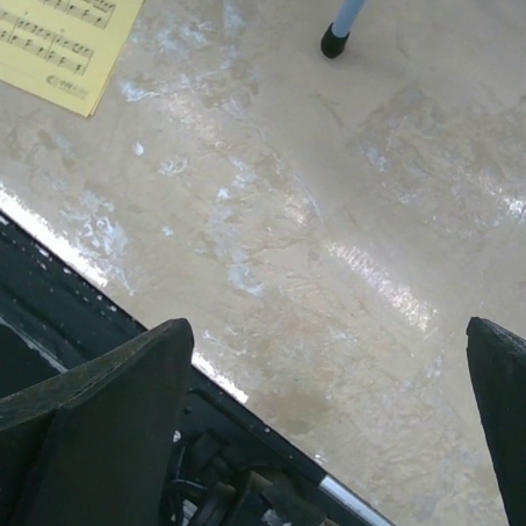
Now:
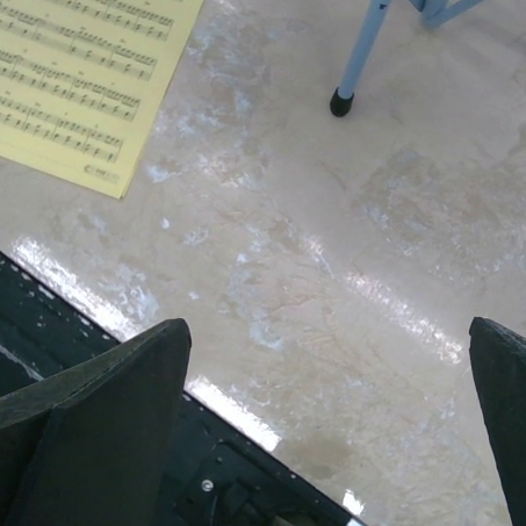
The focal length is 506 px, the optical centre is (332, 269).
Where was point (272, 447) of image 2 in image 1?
[245, 399]
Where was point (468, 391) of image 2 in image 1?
[456, 350]
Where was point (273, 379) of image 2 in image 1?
[251, 326]
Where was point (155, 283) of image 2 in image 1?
[124, 215]
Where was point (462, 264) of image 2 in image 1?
[461, 216]
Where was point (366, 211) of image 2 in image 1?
[362, 152]
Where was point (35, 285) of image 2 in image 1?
out of view
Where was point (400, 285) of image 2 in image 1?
[393, 234]
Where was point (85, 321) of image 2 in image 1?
[43, 251]
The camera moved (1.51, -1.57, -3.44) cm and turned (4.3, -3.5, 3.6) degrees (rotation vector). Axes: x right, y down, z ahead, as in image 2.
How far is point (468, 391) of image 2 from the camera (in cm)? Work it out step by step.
Same point in image 1: (456, 350)
Lens distortion: small
Without the rotation = (456, 350) rotated by (-4.3, 3.5, -3.6) degrees = (498, 382)
Parallax in x = 498 - 468 = 30 px
Pixels from centre = 498 - 332 = 166 px
Depth = (focal length × move right - pixels from centre × move ahead) / parallax = (506 × 1.51 - 166 × (-3.44)) / 30 = (764.06 - (-571.04)) / 30 = 1335.1 / 30 = 44.5 cm
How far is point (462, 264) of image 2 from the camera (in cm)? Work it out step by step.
Same point in image 1: (461, 216)
Lens distortion: small
Without the rotation = (461, 216) rotated by (-4.3, 3.5, -3.6) degrees = (491, 245)
Parallax in x = 491 - 462 = 29 px
Pixels from centre = 491 - 332 = 159 px
Depth = (focal length × move right - pixels from centre × move ahead) / parallax = (506 × 1.51 - 159 × (-3.44)) / 29 = (764.06 - (-546.96)) / 29 = 1311.02 / 29 = 45.2 cm
